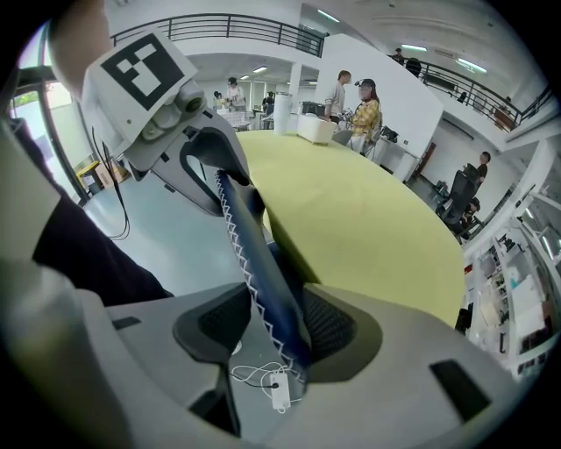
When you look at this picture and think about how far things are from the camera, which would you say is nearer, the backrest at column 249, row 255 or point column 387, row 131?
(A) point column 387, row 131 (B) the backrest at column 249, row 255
B
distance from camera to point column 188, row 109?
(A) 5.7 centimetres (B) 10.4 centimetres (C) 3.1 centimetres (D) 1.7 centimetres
B
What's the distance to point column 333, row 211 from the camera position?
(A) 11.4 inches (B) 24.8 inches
A
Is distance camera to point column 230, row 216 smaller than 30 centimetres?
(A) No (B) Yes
B
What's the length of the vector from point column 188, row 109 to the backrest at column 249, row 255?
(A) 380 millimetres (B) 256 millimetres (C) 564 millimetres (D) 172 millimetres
D
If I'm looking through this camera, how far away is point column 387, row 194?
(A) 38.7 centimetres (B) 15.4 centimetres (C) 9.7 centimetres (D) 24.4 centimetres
A
